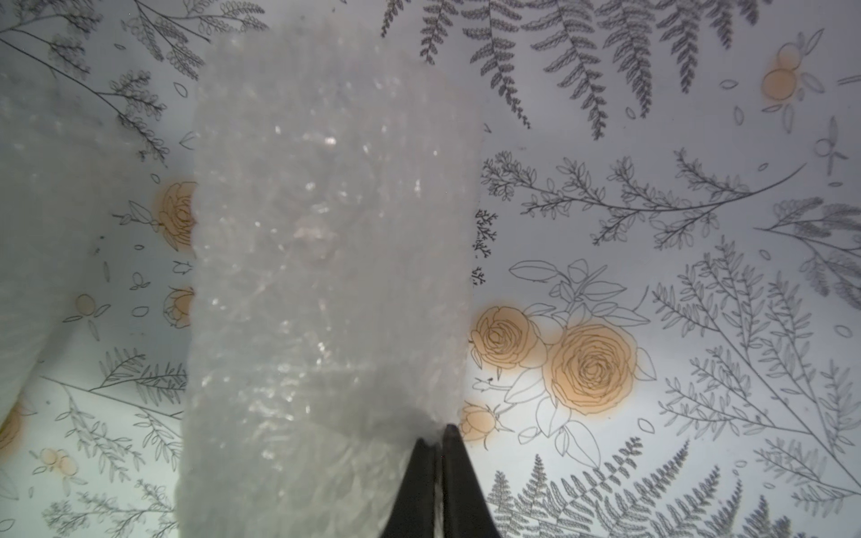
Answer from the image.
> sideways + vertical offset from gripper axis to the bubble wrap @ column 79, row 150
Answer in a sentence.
For a straight-on approach to the bubble wrap @ column 79, row 150, shift the end effector 158 mm to the left and 73 mm up.
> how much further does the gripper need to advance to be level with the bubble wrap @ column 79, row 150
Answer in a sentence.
The bubble wrap @ column 79, row 150 lies ahead of the gripper tips, along the gripper axis, by 77 mm.
